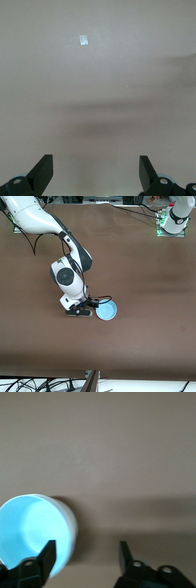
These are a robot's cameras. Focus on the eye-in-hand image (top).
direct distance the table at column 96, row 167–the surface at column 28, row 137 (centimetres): 29
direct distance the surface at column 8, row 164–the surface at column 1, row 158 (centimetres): 4
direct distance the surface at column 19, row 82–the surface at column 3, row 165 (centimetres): 35
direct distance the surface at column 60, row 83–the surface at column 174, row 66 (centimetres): 40
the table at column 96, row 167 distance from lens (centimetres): 63
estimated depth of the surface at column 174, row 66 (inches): 21
